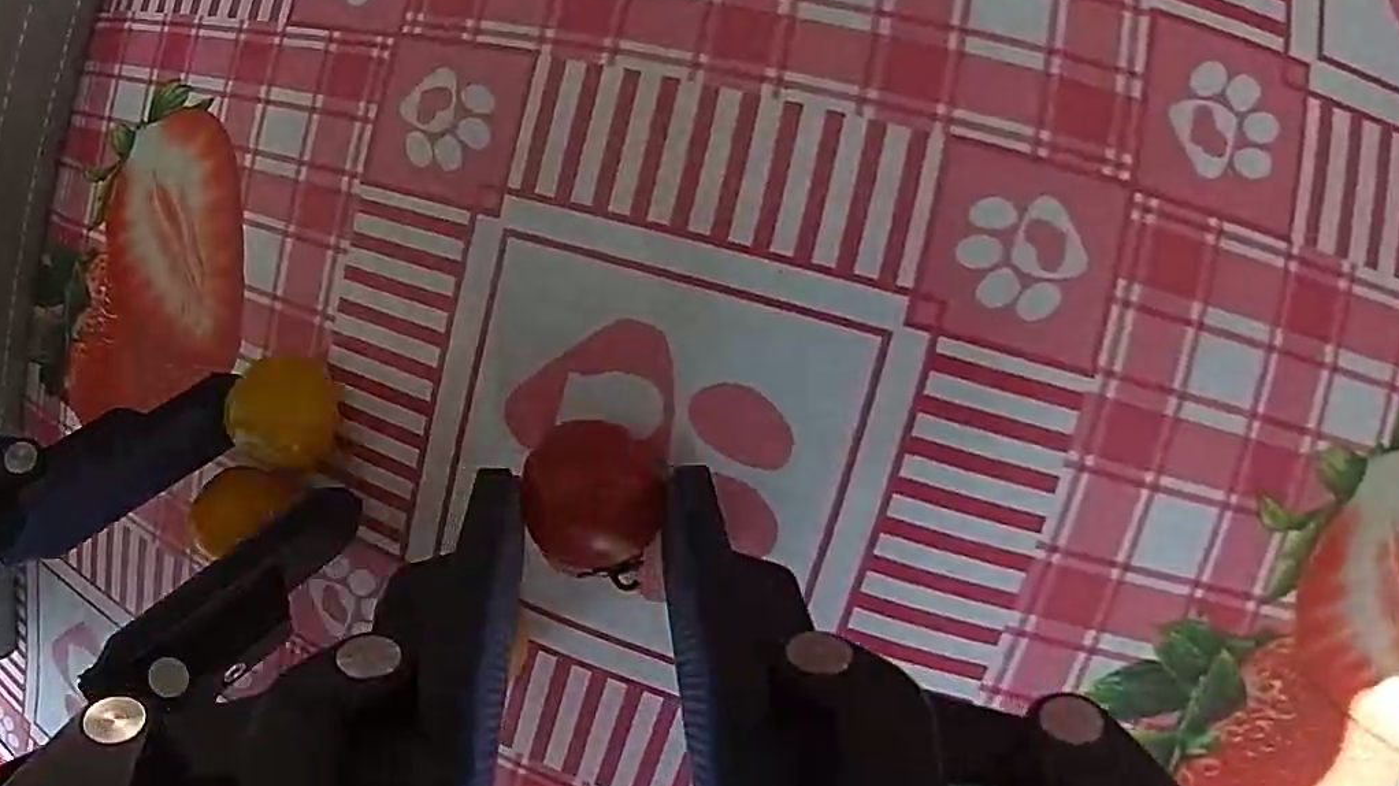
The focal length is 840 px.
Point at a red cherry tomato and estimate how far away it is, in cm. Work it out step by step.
Location: (592, 492)
Endpoints: (570, 574), (613, 421)
Size in the image = sqrt((613 - 570)**2 + (574 - 421)**2) = 159 px
True size ~ 2.3 cm
Distance from the camera = focal length * true size / size in the image = 840 * 2.3 / 159 = 12.2 cm
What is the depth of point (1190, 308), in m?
0.100
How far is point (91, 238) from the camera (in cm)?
18.0
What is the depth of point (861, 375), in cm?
11.8
